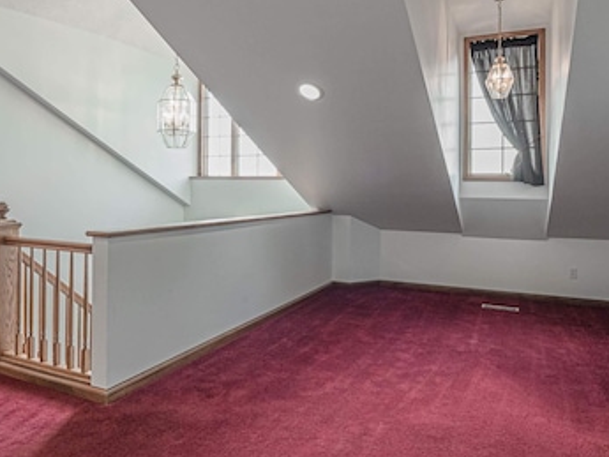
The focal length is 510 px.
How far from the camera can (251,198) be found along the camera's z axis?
7.27 metres

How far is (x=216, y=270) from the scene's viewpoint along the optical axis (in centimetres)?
405

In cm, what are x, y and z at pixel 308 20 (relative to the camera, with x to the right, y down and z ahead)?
(2, -137, 325)

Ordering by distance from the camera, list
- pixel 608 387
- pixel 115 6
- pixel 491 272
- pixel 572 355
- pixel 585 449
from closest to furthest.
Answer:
pixel 585 449 < pixel 608 387 < pixel 572 355 < pixel 115 6 < pixel 491 272

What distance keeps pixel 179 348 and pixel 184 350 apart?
2.5 inches

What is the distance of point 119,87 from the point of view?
6.11 meters

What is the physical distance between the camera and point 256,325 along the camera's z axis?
184 inches

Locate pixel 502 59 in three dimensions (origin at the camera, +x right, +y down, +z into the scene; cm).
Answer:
(185, -161, 480)

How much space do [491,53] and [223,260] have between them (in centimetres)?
363

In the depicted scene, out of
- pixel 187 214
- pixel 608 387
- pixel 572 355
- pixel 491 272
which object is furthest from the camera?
pixel 187 214

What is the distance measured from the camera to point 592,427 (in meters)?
2.91

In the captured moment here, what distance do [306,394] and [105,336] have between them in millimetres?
1270

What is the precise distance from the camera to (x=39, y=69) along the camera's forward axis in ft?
16.3

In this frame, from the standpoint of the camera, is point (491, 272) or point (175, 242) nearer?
point (175, 242)

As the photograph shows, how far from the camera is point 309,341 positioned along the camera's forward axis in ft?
14.3

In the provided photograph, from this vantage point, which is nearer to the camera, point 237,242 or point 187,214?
point 237,242

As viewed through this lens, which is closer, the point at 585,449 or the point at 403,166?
the point at 585,449

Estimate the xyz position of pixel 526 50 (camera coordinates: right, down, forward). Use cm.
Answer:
(227, -185, 525)

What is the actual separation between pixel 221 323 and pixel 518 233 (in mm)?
3599

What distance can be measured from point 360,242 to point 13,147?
4.11 metres

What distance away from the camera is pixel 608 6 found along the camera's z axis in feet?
9.05

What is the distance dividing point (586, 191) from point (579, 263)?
146 centimetres

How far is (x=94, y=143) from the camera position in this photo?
233 inches
